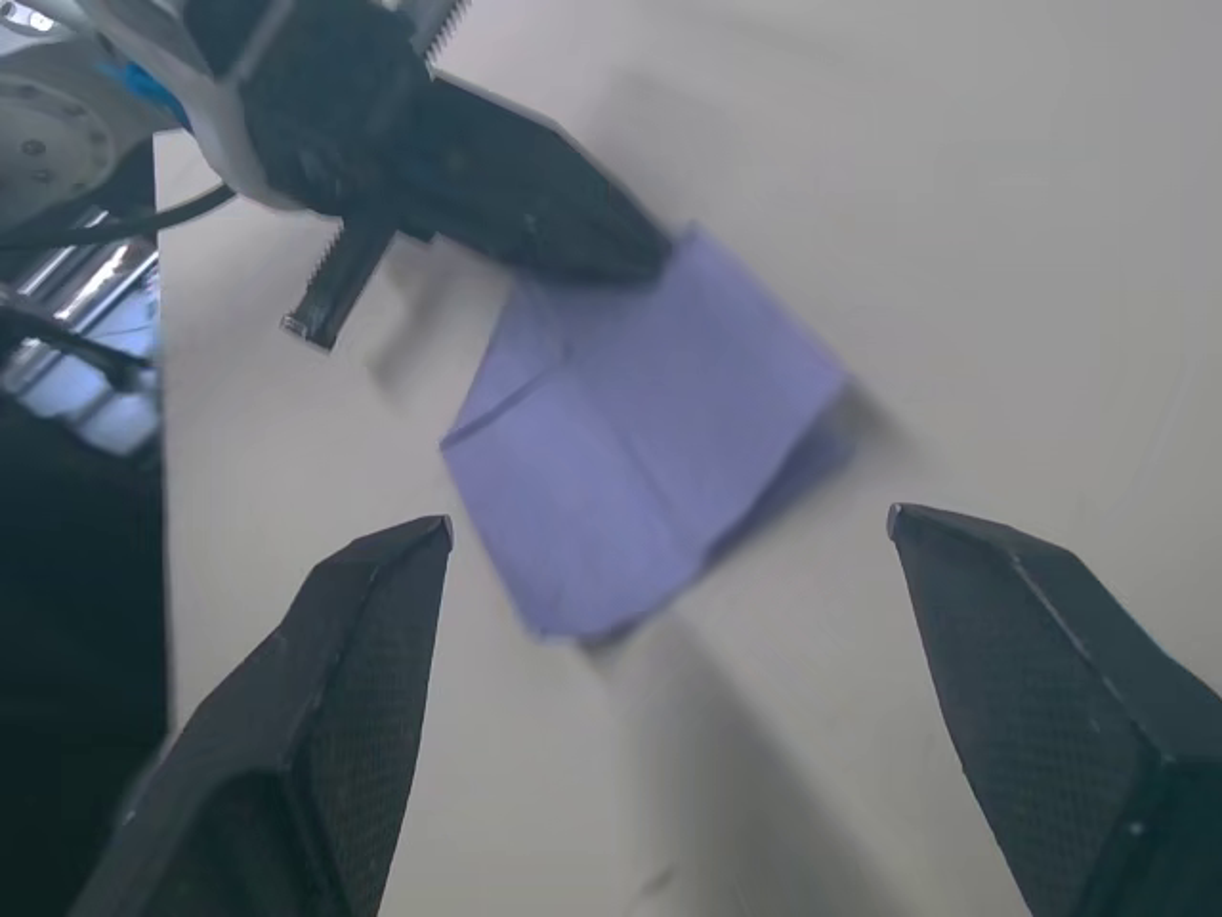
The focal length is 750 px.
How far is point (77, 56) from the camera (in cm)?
20.8
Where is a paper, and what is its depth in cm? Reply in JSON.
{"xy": [634, 425], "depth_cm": 16.1}
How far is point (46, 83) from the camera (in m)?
0.21
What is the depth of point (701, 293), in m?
0.17
